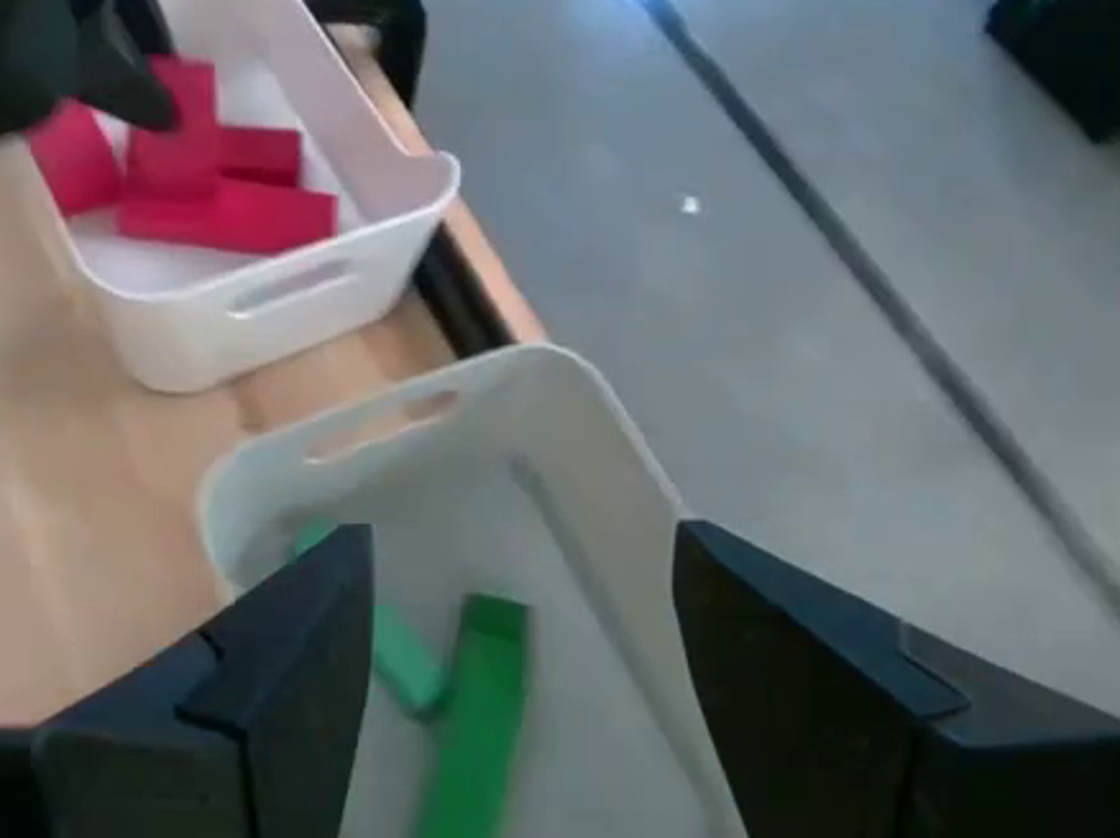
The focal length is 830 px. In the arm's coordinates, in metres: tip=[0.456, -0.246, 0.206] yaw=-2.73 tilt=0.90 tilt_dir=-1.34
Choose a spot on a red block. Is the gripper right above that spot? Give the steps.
Red block: at (262, 218)
Going straight down, the gripper lands at: (353, 757)
Offset right in the image ~ -0.057 m
Offset up in the image ~ 0.219 m
Image right, in the arm's axes = (cos(yaw), sin(yaw)) = (cos(-2.73), sin(-2.73)) = (-0.916, -0.400)
Image up, in the arm's axes = (-sin(yaw), cos(yaw)) = (0.400, -0.916)
Move = offset right * image right + offset up * image up = -0.057 * (-0.916, -0.400) + 0.219 * (0.400, -0.916) = (0.140, -0.178) m
New position = tip + move = (0.456, -0.246) + (0.140, -0.178) = (0.596, -0.424) m
Length of the move = sqrt(0.140**2 + (-0.178)**2) = 0.226 m
Lined up (within 0.02 m)? 0.226 >= 0.02, so no
